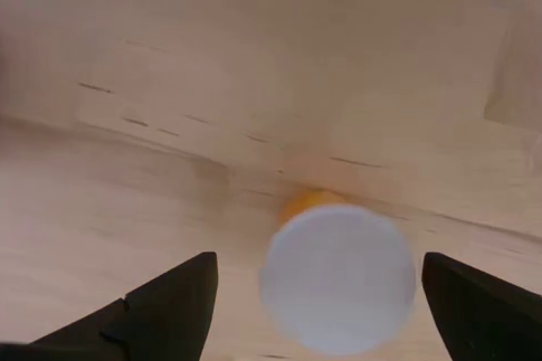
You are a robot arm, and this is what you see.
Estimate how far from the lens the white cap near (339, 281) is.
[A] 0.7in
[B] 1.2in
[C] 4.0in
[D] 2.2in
C
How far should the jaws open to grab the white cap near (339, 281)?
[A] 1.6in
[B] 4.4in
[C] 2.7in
A
